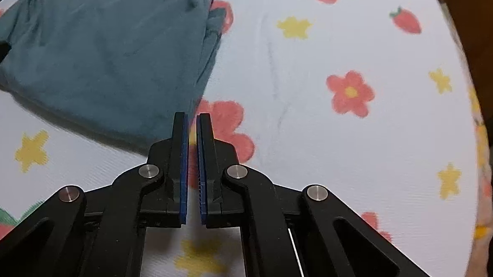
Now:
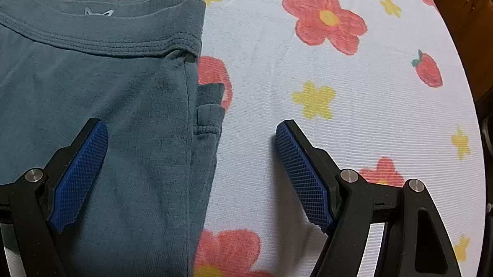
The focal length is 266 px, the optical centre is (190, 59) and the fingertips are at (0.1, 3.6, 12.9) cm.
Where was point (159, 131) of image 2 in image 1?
[180, 30]
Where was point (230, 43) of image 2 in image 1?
out of view
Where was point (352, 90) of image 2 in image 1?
[327, 24]
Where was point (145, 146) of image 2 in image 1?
[171, 40]
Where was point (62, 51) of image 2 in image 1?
out of view
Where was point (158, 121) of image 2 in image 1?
[180, 25]
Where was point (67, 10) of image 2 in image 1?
out of view
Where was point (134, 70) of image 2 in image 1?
[168, 1]
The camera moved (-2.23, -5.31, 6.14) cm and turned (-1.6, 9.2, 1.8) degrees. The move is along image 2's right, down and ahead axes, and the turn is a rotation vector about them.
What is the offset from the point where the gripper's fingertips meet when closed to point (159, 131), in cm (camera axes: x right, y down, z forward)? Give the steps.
Same point in image 1: (180, 30)
Lens distortion: small
Corrected for the turn = (180, 30) rotated by (1.6, -9.2, -1.8) degrees = (135, 23)
Disparity in y = 23 − 131 = -108 px
Pixels from centre = 23 − 59 = -36 px
Depth = (focal length × move down − pixels from centre × move ahead) ÷ disparity = (266 × (-5.31) − (-36) × 6.14) ÷ (-108) = (-1412.46 − (-221.04)) ÷ (-108) = -1191.42 ÷ (-108) = 11.0 cm
Right of the camera = (x − centre x) × depth ÷ focal length = (159 − 190) × 11.0 ÷ 266 = -1.3 cm
Down from the camera = (y − centre y) × depth ÷ focal length = (131 − 59) × 11.0 ÷ 266 = 3.0 cm
Offset = (right, down, depth) − fingertips = (-1.3, 3.0, 11.0) − (0.1, 3.6, 12.9) = (-1.4, -0.6, -1.9) cm
Between the fingers? maybe
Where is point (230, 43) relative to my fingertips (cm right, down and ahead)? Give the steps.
Same point in image 1: out of view, so can't triangulate
Depth ≈ 15.9 cm
Right of the camera = (x − centre x) × depth ÷ focal length = (230 − 190) × 15.9 ÷ 266 = 2.4 cm
Down from the camera = (y − centre y) × depth ÷ focal length = (43 − 59) × 15.9 ÷ 266 = -1.0 cm
Offset = (right, down, depth) − fingertips = (2.4, -1.0, 15.9) − (0.1, 3.6, 12.9) = (2.3, -4.6, 3.0) cm
Between the fingers? no
